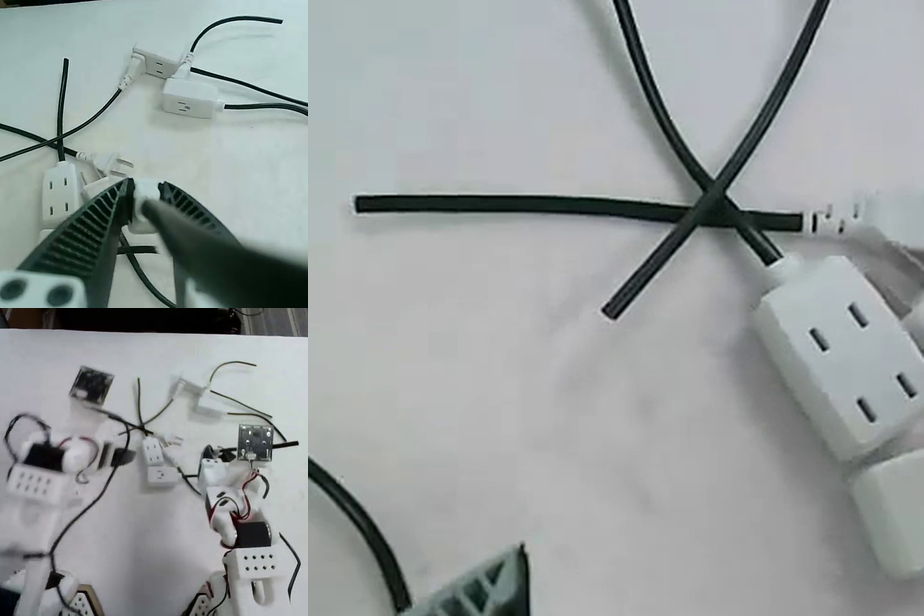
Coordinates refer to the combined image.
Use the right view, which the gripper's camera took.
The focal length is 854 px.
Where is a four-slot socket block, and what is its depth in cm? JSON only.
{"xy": [849, 353], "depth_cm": 21.9}
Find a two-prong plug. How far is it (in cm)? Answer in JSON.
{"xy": [902, 217], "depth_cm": 23.4}
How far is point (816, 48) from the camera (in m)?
0.256
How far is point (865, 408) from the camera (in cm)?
21.7
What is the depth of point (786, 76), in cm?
24.9
